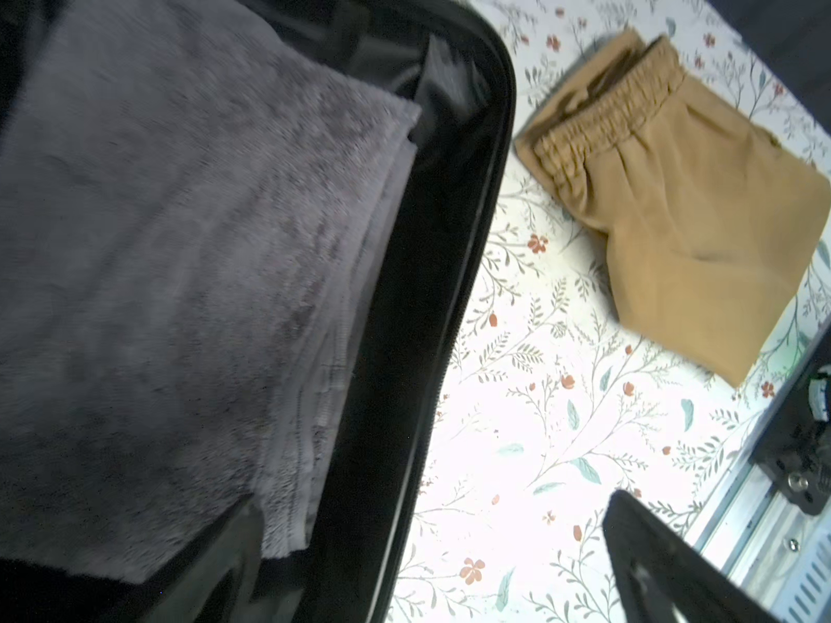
What would it take, sideways and vertically, for the arm to point at the folded grey fleece towel seen at (150, 270), in millimeters? Answer in JSON. Use signs: + is right and down.
Answer: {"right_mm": -161, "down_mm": -17}
Could you estimate how far the folded grey fleece towel seen at (150, 270) is from the camera, in millimeters? Answer in JSON.
Answer: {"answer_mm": 202}
